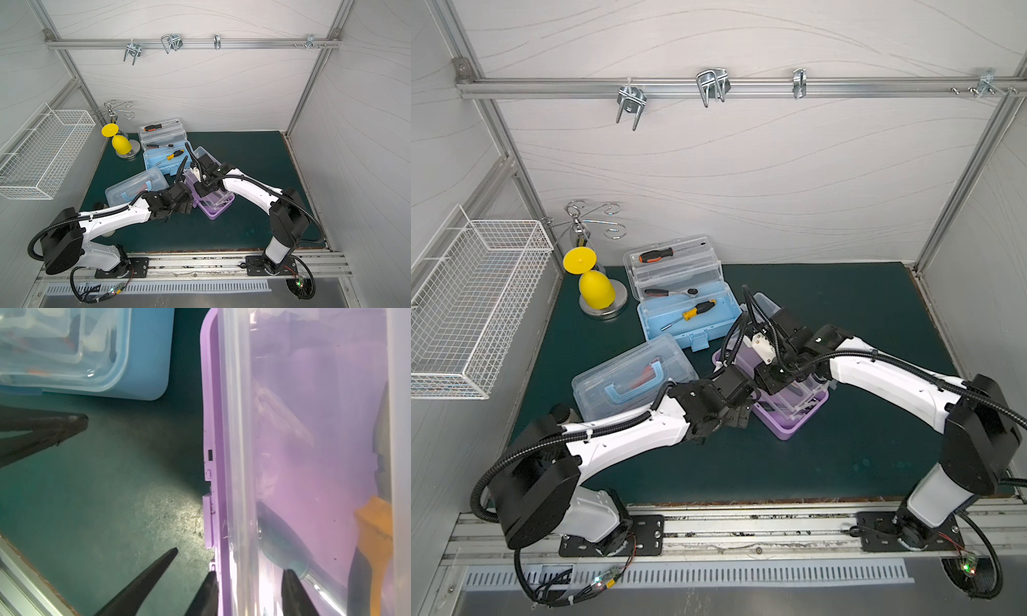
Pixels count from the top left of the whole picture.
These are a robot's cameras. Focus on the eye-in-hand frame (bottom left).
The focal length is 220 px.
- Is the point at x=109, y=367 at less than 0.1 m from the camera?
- No
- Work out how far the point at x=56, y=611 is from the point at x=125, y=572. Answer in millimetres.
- 100 mm
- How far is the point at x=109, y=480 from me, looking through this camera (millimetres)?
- 256 mm
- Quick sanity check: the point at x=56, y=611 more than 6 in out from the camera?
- Yes
